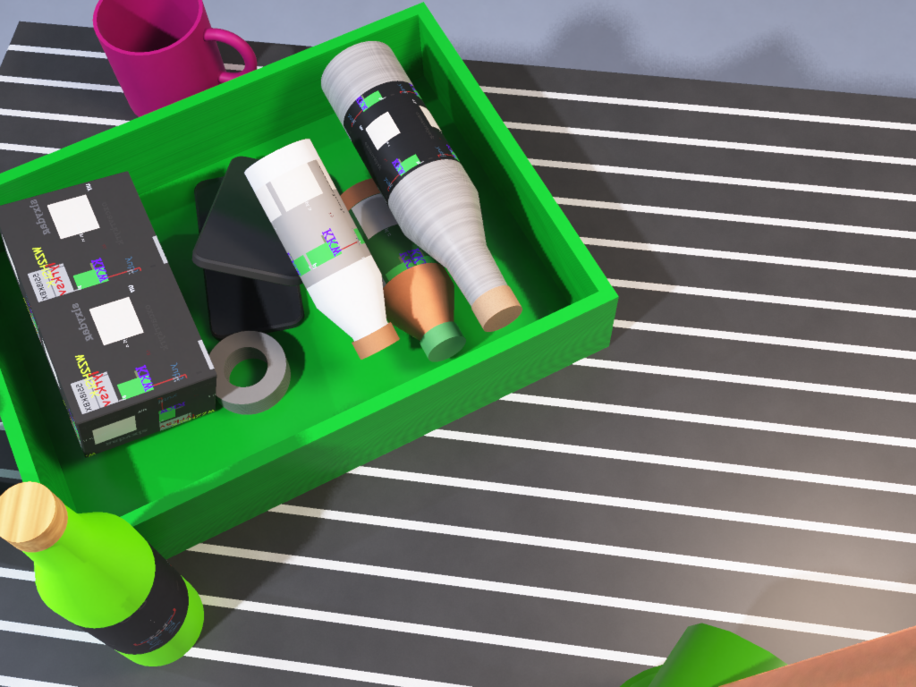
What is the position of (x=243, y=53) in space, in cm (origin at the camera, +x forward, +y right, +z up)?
(86.9, -16.9, 22.9)

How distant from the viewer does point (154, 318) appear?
741 millimetres

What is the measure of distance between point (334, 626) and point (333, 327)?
0.723ft

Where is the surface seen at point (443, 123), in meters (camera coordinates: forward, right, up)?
(0.903, -0.012, 0.180)

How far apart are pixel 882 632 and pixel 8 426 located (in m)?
0.581

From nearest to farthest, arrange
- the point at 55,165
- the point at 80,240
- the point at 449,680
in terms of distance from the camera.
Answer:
the point at 449,680 < the point at 80,240 < the point at 55,165

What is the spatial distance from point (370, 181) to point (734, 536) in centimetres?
36.1

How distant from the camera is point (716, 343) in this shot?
80.8 cm

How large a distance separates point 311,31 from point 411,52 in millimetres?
1292

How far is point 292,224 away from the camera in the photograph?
0.719 metres

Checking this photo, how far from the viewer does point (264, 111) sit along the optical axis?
2.855 ft

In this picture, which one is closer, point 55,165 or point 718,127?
point 55,165

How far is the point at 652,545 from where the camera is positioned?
0.742 m

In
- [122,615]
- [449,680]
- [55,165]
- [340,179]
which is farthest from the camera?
[340,179]

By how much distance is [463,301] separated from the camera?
0.828 m

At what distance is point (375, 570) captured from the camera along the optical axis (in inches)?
29.18

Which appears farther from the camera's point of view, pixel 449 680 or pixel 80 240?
pixel 80 240

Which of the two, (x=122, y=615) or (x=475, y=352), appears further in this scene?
(x=475, y=352)

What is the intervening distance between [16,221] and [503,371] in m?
0.346

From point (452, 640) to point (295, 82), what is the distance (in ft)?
1.441

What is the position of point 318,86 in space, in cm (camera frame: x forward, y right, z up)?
(87.5, -11.1, 20.4)

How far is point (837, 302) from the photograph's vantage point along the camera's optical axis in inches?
32.25

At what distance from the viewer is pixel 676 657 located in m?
0.601
